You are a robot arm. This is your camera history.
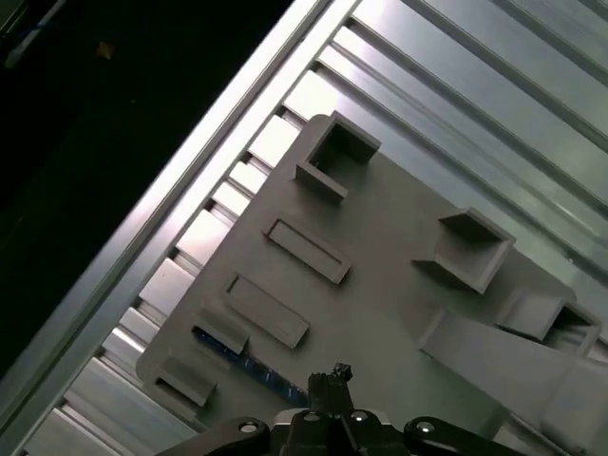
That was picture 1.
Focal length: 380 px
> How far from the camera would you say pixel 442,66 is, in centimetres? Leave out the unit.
25.9
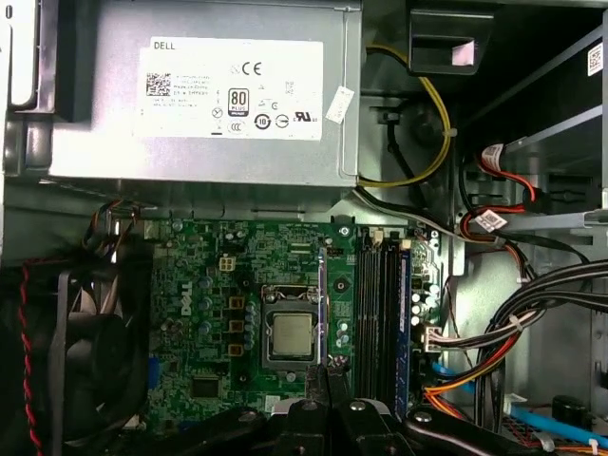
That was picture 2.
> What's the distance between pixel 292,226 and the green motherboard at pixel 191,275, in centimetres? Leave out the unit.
8.9
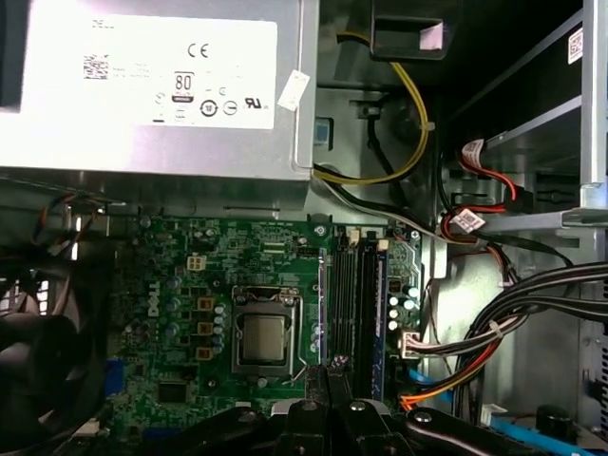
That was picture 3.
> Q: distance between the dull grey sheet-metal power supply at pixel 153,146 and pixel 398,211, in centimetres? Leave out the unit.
19.2
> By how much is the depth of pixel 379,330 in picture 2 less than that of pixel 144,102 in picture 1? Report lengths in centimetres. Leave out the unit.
72.7
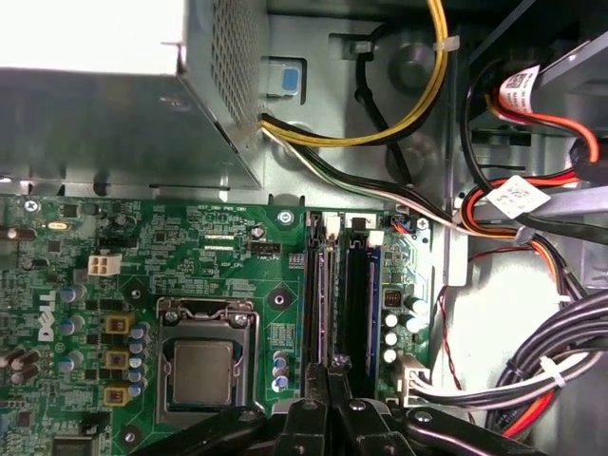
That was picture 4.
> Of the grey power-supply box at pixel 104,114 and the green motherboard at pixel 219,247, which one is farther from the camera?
green motherboard
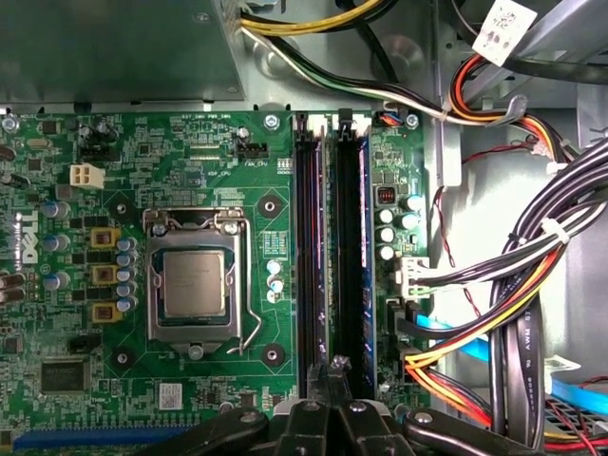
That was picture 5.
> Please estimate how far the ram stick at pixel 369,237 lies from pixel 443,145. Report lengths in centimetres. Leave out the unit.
7.2
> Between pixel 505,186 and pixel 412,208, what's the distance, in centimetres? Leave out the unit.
6.7
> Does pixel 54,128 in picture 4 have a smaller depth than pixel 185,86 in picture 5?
Yes
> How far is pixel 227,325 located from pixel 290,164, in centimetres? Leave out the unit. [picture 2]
18.0
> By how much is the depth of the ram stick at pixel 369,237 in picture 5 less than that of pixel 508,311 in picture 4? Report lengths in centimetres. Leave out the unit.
4.5
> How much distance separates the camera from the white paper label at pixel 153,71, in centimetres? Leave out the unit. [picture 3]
14.5
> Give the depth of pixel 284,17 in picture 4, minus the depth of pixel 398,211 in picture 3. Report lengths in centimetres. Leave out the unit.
-7.4
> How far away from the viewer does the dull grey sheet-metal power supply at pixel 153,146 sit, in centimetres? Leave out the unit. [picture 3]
14.4
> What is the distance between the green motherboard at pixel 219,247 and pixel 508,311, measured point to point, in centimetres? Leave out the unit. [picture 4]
16.9
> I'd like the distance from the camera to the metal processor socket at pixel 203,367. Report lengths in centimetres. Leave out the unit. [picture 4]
19.2
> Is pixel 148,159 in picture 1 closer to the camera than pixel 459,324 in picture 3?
No
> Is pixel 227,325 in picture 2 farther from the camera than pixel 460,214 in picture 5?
Yes
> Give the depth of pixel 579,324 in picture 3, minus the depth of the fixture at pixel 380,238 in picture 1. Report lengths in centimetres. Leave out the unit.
6.5
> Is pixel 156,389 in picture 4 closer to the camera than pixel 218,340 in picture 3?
Yes
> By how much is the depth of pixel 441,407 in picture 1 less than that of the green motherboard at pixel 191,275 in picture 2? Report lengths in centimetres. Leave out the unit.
5.5
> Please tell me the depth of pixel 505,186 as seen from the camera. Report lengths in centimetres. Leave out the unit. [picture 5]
21.2
